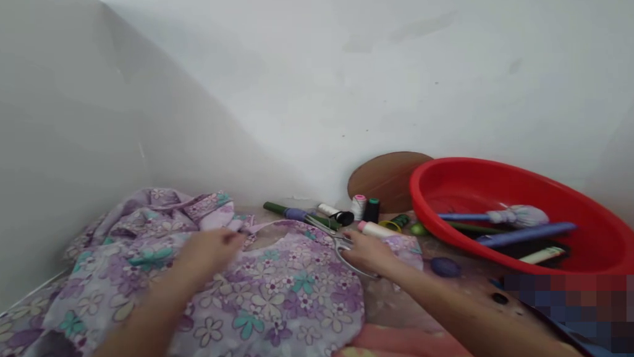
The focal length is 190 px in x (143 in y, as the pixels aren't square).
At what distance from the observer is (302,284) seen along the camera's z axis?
36.6 centimetres

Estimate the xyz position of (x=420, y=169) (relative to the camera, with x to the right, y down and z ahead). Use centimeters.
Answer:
(25.5, -3.0, 53.8)

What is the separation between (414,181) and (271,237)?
1.368 ft

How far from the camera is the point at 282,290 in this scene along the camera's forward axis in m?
0.332

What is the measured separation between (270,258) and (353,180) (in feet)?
1.240

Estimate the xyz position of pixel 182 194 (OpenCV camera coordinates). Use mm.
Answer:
(-420, 67, 545)

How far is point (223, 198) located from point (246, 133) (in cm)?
28.8

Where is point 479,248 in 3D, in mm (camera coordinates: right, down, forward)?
(293, 170, 415)

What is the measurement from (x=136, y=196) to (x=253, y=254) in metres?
0.375

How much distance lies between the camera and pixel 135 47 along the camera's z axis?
1.488 ft

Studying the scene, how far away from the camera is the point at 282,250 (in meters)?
0.469

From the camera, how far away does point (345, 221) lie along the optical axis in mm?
632

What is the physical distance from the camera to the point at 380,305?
0.372 meters

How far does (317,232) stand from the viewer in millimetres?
536

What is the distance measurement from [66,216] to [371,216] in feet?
3.724

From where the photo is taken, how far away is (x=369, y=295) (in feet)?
1.291

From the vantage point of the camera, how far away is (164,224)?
1.220 ft

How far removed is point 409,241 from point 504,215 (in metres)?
0.287
